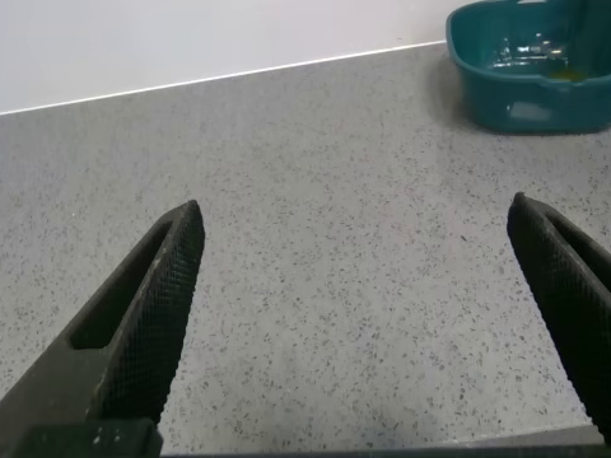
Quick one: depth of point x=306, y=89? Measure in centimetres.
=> 56.2 cm
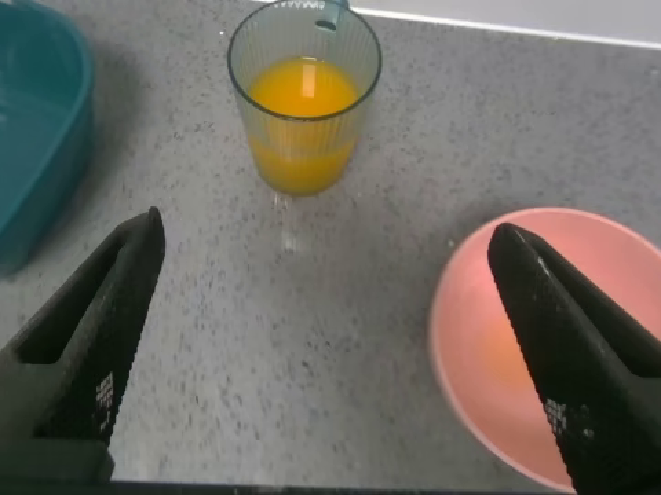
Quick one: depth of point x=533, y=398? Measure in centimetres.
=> 29.4 cm
